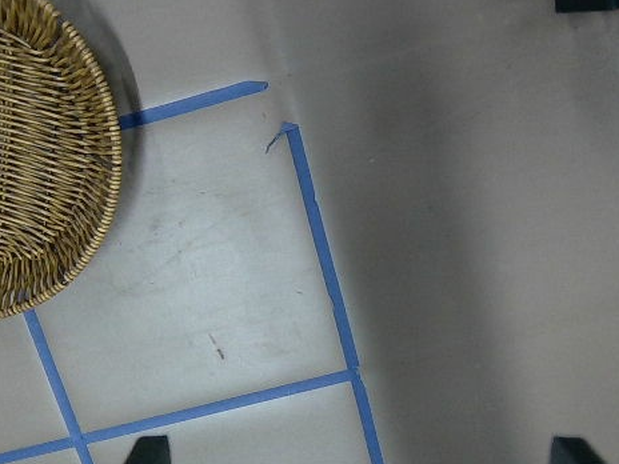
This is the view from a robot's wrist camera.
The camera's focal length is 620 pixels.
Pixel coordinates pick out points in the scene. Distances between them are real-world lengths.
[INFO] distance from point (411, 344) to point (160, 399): 0.205m
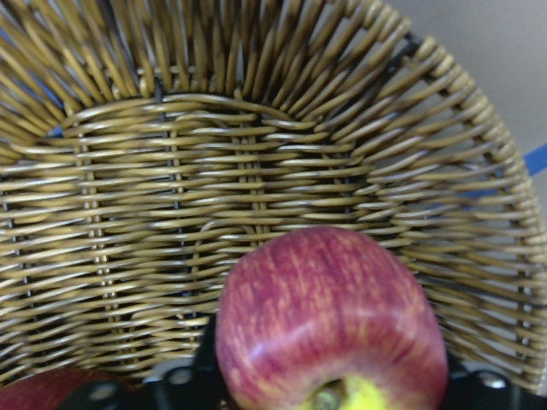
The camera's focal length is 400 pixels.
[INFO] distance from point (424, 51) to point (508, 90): 0.066m
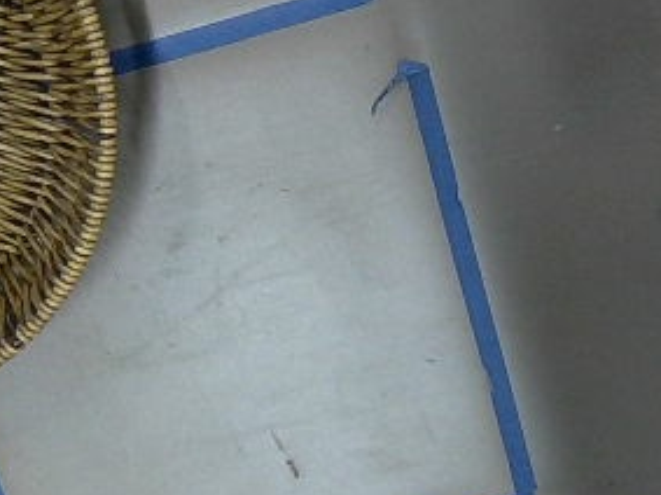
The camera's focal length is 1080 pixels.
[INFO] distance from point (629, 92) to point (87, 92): 0.218m
